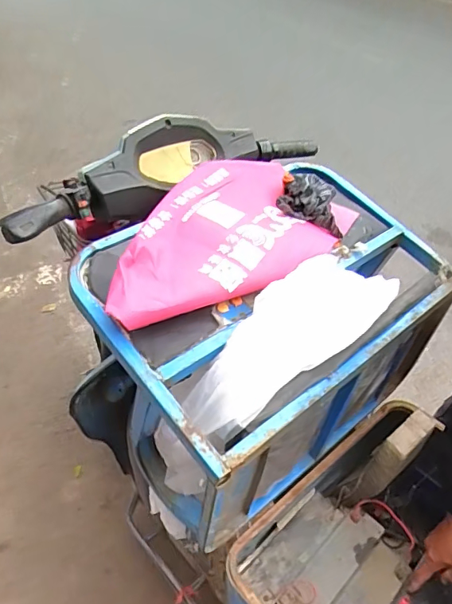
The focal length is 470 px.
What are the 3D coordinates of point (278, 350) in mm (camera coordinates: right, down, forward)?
(73, 66, 650)

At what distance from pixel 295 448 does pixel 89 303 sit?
1.274 feet

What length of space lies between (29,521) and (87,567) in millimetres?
236

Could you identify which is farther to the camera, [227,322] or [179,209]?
[179,209]

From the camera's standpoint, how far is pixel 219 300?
0.676 metres

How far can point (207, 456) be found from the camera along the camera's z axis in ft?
1.845

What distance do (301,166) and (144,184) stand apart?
355mm

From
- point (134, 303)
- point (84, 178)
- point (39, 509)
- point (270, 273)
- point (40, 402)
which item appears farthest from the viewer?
point (40, 402)

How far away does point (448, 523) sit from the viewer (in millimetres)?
841

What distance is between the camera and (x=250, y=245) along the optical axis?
0.720 meters

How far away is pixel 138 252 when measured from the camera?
68.0cm

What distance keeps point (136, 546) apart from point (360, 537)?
2.074ft

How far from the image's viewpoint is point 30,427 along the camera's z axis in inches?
61.97

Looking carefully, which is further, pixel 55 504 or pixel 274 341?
pixel 55 504

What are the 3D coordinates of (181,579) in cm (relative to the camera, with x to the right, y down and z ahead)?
(-10.3, 64.6, 110.5)

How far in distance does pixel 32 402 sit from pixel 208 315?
1.207 meters

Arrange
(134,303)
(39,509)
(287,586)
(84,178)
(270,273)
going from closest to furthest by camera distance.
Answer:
(134,303) → (270,273) → (84,178) → (287,586) → (39,509)

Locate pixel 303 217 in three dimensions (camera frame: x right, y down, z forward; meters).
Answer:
(0.136, -0.147, 0.832)

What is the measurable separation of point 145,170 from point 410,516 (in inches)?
35.93

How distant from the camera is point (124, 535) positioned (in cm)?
130.9

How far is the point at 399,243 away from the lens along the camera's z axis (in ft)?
2.885

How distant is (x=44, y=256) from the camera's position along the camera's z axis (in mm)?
2137

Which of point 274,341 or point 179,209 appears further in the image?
point 179,209
